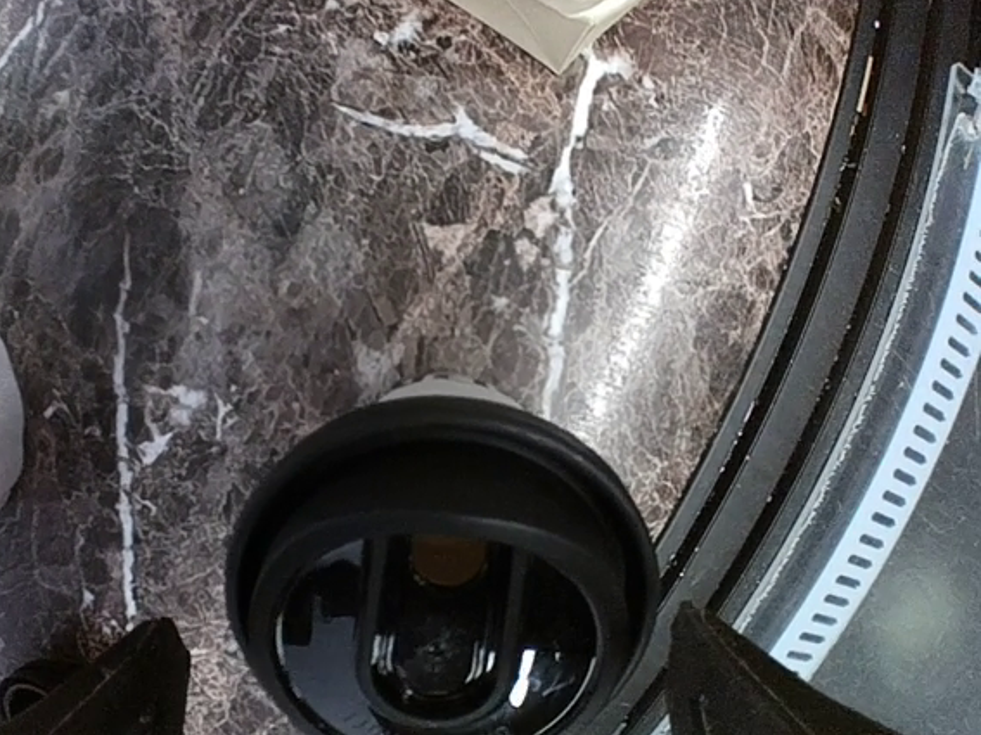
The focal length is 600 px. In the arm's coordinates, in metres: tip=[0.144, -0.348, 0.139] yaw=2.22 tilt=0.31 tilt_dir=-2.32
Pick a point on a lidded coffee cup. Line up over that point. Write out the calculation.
Lidded coffee cup: pixel (445, 592)
Spot straight below the gripper: (428, 635)
Gap right in the picture ≈ 0.003 m
Gap up in the picture ≈ 0.009 m
Picture right, in the arm's axes = (cos(yaw), sin(yaw)) = (cos(2.22), sin(2.22)) = (-0.605, 0.797)
Picture up, in the arm's axes = (-sin(yaw), cos(yaw)) = (-0.797, -0.605)
Move = gap right × picture right + gap up × picture up = 0.003 × (-0.605, 0.797) + 0.009 × (-0.797, -0.605) = (-0.009, -0.003) m
Goal = tip + move = (0.144, -0.348) + (-0.009, -0.003) = (0.135, -0.351) m
Distance to move = √((-0.009)² + (-0.003)²) = 0.009 m
Lined up before moving (within 0.02 m)? 0.009 < 0.02, so yes
